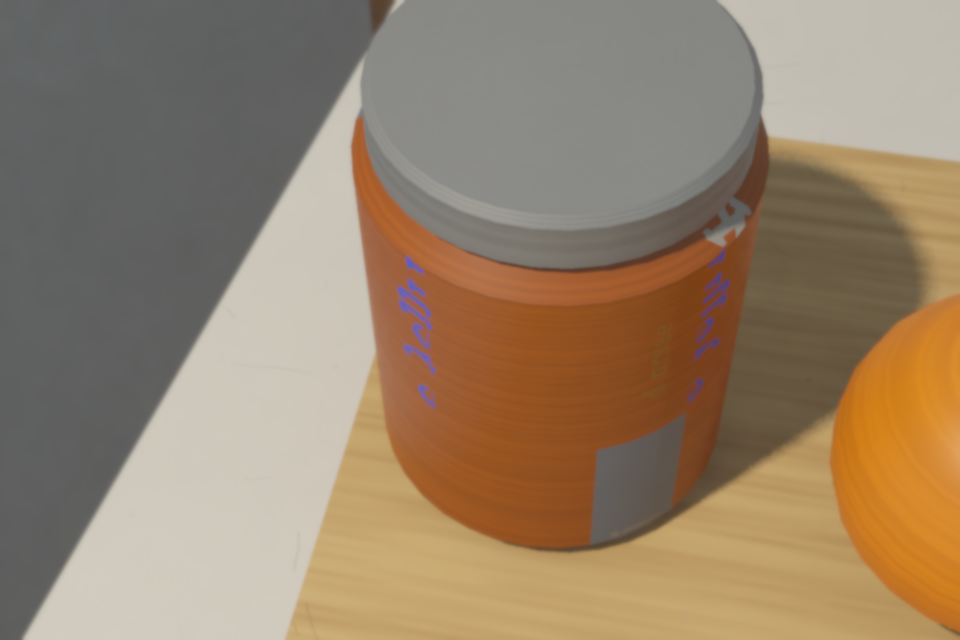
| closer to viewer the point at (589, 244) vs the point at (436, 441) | the point at (589, 244) |
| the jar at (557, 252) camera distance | 27.8 centimetres |
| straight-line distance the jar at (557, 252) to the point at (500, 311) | 1.9 centimetres |
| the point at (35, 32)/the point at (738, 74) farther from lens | the point at (35, 32) |
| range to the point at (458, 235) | 28.2 centimetres |
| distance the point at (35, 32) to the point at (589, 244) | 39.7 centimetres |
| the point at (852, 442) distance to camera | 32.7 centimetres |
